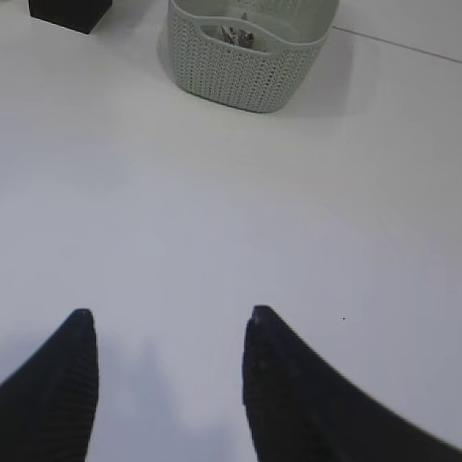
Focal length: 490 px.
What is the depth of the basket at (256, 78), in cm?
46.0
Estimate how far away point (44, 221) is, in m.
0.39
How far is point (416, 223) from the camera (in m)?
0.43
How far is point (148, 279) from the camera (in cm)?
37.0
